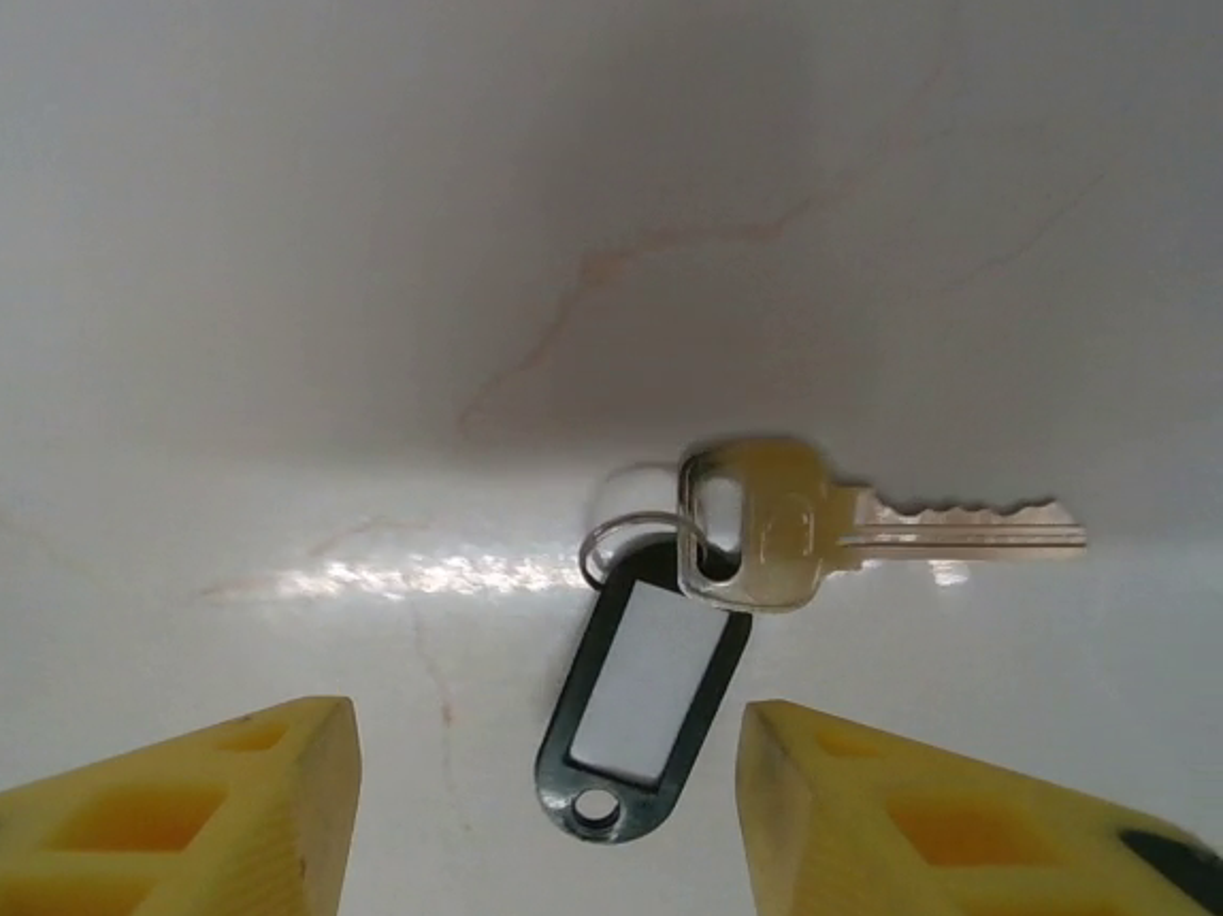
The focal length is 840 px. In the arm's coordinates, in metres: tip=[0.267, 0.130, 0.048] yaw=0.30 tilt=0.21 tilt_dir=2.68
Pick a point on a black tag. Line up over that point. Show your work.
Black tag: at (642, 699)
Spot straight below the gripper: (582, 593)
Error right in the image ~ 0.010 m
Error up in the image ~ -0.018 m
Image right, in the arm's axes = (cos(yaw), sin(yaw)) = (cos(0.30), sin(0.30)) = (0.955, 0.296)
Image up, in the arm's axes = (-sin(yaw), cos(yaw)) = (-0.296, 0.955)
Move = error right * image right + error up * image up = 0.010 * (0.955, 0.296) + (-0.018) * (-0.296, 0.955) = (0.015, -0.014) m
Target = tip + move = (0.267, 0.130) + (0.015, -0.014) = (0.282, 0.116) m
Distance to move = sqrt(0.015**2 + (-0.014)**2) = 0.021 m
Lined up before moving (within 0.02 m)? 0.021 >= 0.02, so no
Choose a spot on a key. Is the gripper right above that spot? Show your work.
Key: at (797, 533)
Spot straight below the gripper: (582, 593)
Error right in the image ~ 0.030 m
Error up in the image ~ 0.013 m
Image right, in the arm's axes = (cos(yaw), sin(yaw)) = (cos(0.30), sin(0.30)) = (0.955, 0.296)
Image up, in the arm's axes = (-sin(yaw), cos(yaw)) = (-0.296, 0.955)
Move = error right * image right + error up * image up = 0.030 * (0.955, 0.296) + 0.013 * (-0.296, 0.955) = (0.025, 0.021) m
Target = tip + move = (0.267, 0.130) + (0.025, 0.021) = (0.292, 0.151) m
Distance to move = sqrt(0.025**2 + 0.021**2) = 0.033 m
Lined up (within 0.02 m)? 0.033 >= 0.02, so no
